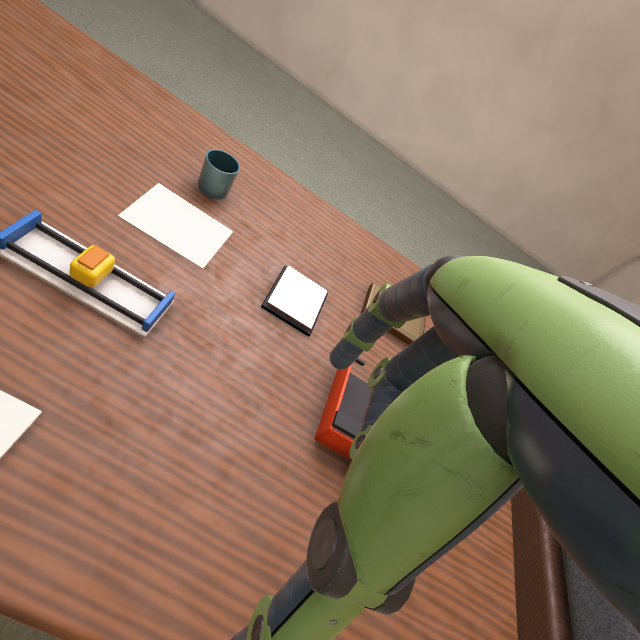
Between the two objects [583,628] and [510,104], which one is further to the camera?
[510,104]

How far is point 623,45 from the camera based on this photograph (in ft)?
8.25

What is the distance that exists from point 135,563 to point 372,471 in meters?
0.50

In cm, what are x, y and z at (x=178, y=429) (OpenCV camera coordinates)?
(-20.0, 15.5, 56.5)

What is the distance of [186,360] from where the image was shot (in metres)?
0.62

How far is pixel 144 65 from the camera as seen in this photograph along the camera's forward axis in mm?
2298

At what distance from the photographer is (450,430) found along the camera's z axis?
76 mm

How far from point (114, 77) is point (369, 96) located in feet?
8.73

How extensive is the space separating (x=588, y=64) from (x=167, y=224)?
3.15 metres

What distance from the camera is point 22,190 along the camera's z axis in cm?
64.1

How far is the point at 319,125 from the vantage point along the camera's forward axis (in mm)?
2967

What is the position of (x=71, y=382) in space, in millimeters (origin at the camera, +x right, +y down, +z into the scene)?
(-329, 83, 530)

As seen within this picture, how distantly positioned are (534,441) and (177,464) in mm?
557

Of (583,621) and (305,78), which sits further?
(305,78)

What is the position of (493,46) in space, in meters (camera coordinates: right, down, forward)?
(1.171, -1.845, 2.697)

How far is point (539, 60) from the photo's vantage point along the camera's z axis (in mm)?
2679

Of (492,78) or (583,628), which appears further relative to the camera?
(492,78)

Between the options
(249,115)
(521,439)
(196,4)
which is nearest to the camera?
(521,439)

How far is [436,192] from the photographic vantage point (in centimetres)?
336.5

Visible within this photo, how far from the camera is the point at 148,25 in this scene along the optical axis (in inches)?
100.07

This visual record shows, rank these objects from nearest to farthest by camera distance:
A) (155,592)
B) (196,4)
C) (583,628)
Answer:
(155,592), (583,628), (196,4)

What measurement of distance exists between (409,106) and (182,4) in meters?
1.82

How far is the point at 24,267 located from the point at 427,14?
3107 mm
